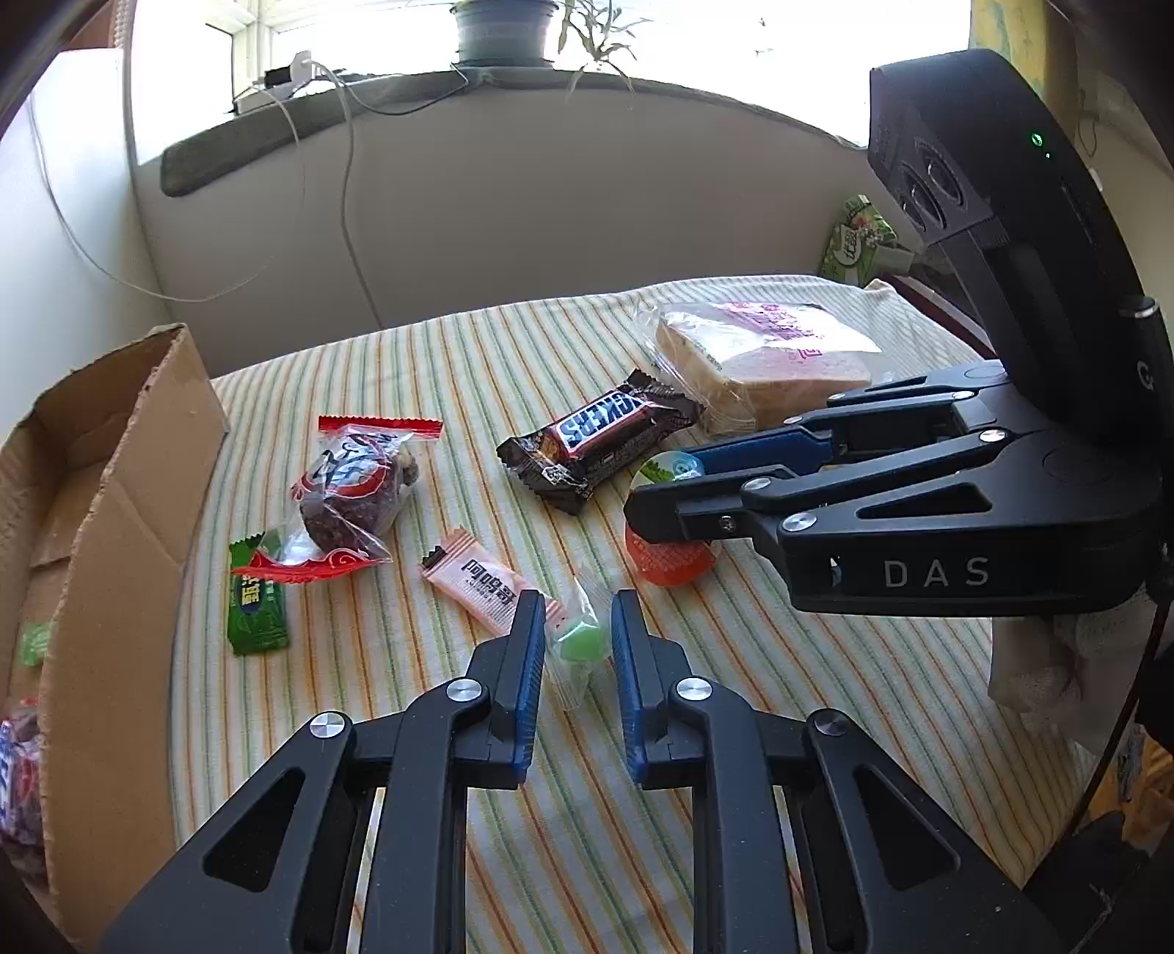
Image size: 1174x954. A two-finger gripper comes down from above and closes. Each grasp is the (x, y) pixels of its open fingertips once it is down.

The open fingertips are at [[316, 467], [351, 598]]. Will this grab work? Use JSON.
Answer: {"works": false, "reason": "too_narrow"}

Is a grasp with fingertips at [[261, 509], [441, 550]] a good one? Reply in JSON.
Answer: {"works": true}

